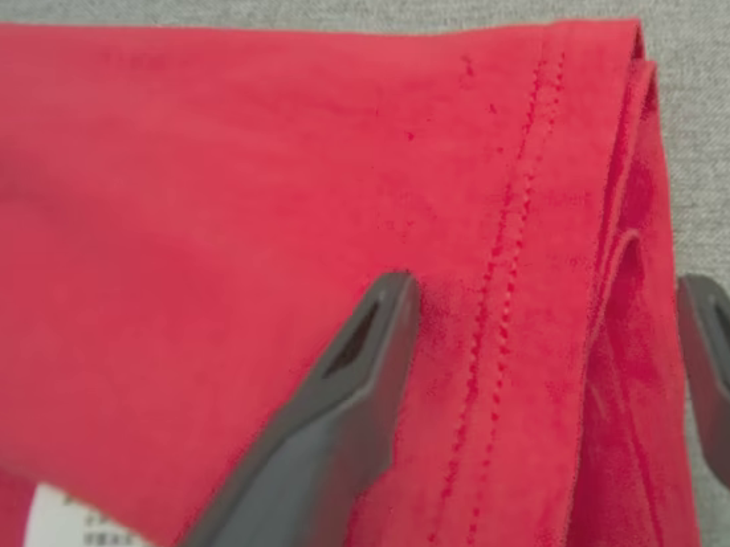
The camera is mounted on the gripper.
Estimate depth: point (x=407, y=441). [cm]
10.3
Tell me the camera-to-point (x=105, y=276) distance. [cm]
13.0
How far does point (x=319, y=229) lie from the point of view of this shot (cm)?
12.6
